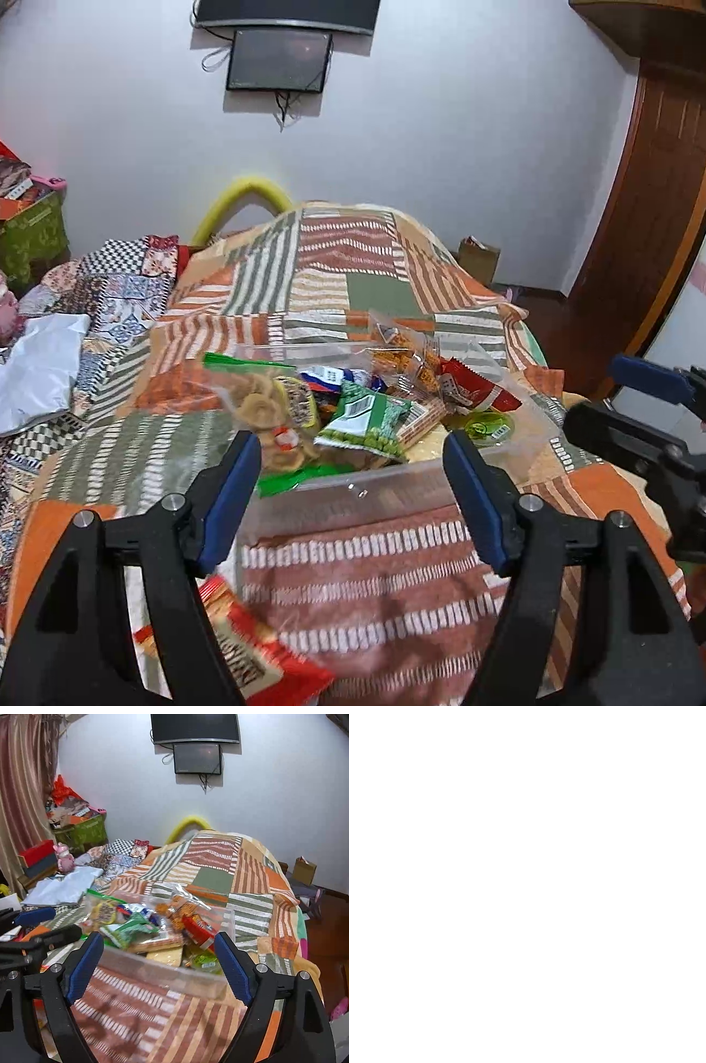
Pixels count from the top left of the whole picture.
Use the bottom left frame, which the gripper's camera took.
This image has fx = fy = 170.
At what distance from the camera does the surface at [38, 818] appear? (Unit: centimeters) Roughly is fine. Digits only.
118

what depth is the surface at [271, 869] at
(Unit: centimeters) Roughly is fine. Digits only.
61

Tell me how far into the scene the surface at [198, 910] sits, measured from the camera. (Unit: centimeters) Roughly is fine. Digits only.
32

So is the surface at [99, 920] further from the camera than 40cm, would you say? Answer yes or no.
No

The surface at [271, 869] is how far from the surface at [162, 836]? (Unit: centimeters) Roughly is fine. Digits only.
124

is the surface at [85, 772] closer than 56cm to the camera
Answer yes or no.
No

